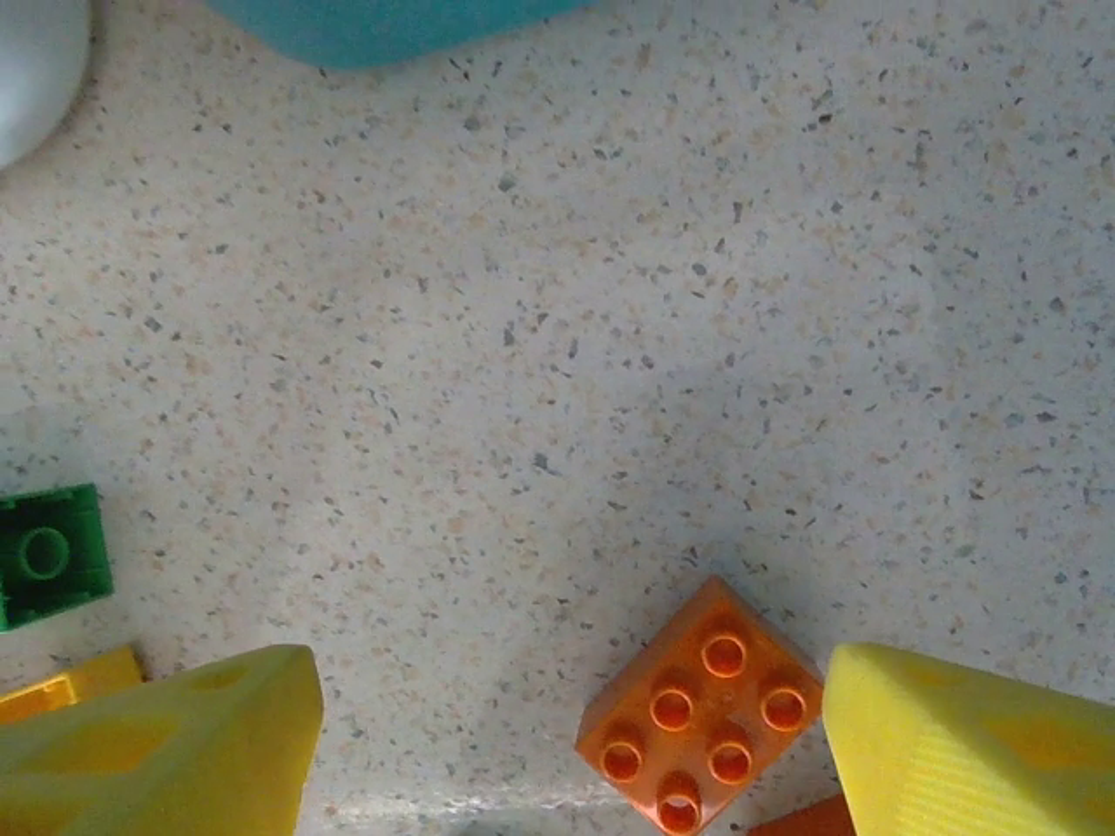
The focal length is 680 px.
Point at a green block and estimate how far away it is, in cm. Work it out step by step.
Location: (53, 539)
Opposite edges: (37, 494), (57, 612)
Size in the image = √((57 - 37)² + (612 - 494)²) = 120 px
Physical size ≈ 3.1 cm
Distance from the camera = focal length · physical size / size in the image = 680 · 3.1 / 120 = 17.6 cm
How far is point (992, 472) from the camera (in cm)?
15.1
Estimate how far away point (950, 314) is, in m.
0.151
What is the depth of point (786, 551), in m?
0.159
